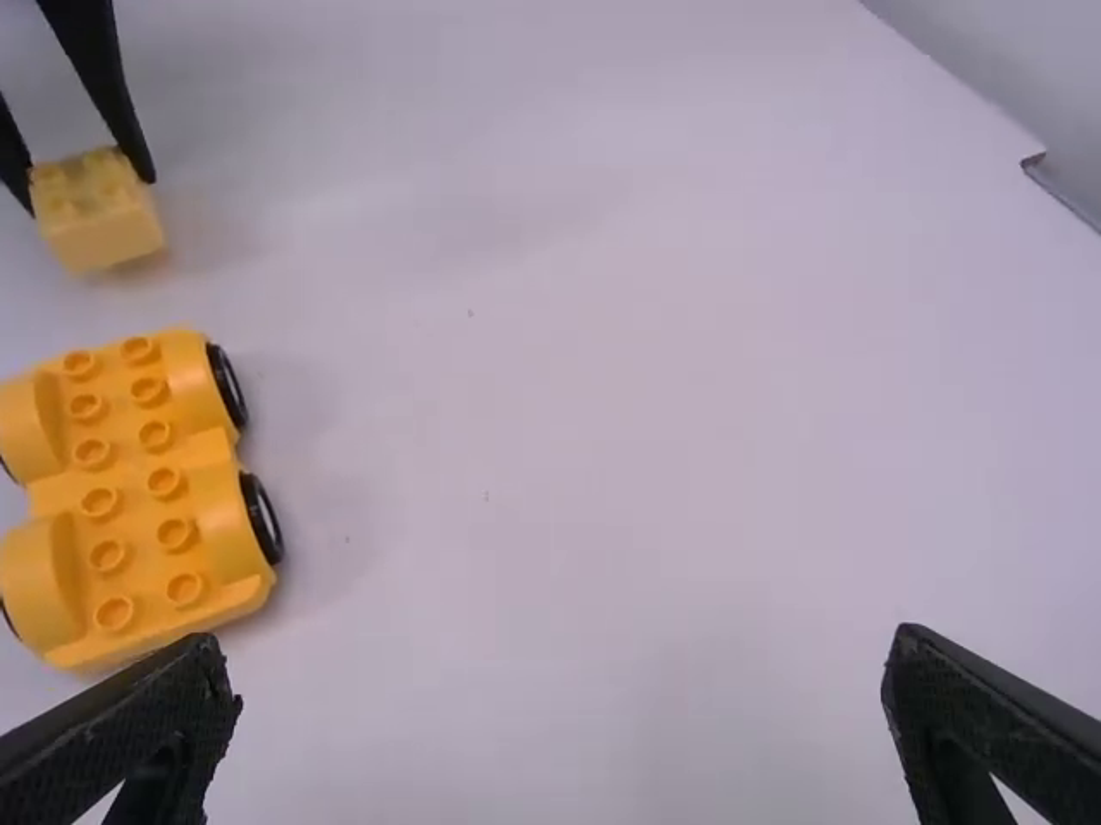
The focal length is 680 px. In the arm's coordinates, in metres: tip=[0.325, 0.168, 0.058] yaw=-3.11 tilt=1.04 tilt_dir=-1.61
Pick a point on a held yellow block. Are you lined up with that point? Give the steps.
Held yellow block: at (95, 215)
Going straight down, the gripper lands at: (516, 757)
Offset right in the image ≈ -0.145 m
Offset up in the image ≈ 0.157 m
Image right, in the arm's axes = (cos(yaw), sin(yaw)) = (cos(-3.11), sin(-3.11)) = (-1.000, -0.032)
Image up, in the arm's axes = (-sin(yaw), cos(yaw)) = (0.032, -1.000)
Move = offset right * image right + offset up * image up = -0.145 * (-1.000, -0.032) + 0.157 * (0.032, -1.000) = (0.150, -0.152) m
Goal = tip + move = (0.325, 0.168) + (0.150, -0.152) = (0.475, 0.016) m
Length of the move = sqrt(0.150^2 + (-0.152)^2) = 0.214 m
Lined up (within 0.02 m)? 0.214 >= 0.02, so no
